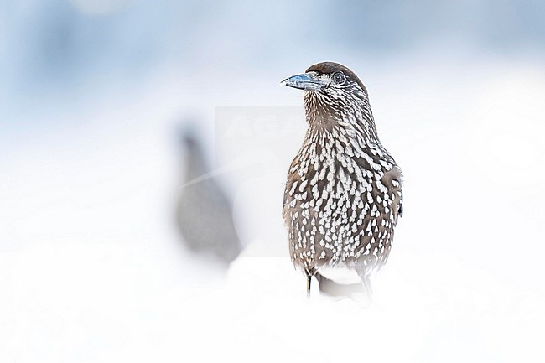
Guess how far the bird @ (339, 183) is from the lens. Tell me briefly.
That's 0.89 metres.

What depth does the camera see the spot at pixel (262, 208) at? Tell me briefly.
0.97 metres from the camera.

How far back from the lens is the spot at pixel (25, 16)? Tell me briefly.
I'd say 1.05 metres.

Along the viewing direction, how far away is the spot at pixel (157, 59)? Tell me briefly.
Approximately 1.05 metres.

What's the spatial distance between the bird @ (339, 183) and the spot at pixel (25, 16)? Tell me briefly.
0.41 metres or so.

What's the depth of the spot at pixel (216, 304) in this frame? Tell me briefly.
0.99 metres, roughly.

